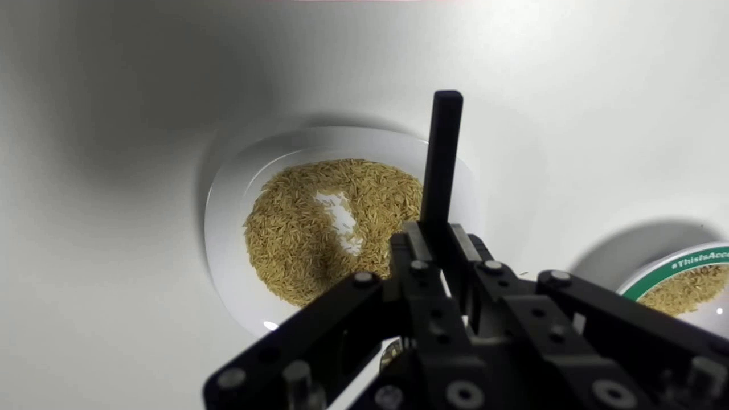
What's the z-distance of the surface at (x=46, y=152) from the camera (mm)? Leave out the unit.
307

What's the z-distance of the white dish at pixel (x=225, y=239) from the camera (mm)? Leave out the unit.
323

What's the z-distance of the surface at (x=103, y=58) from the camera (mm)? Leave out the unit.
279

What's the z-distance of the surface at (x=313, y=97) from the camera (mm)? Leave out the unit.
299

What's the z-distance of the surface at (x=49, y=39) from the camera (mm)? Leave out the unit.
271

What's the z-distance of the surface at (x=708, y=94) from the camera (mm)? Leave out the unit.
315

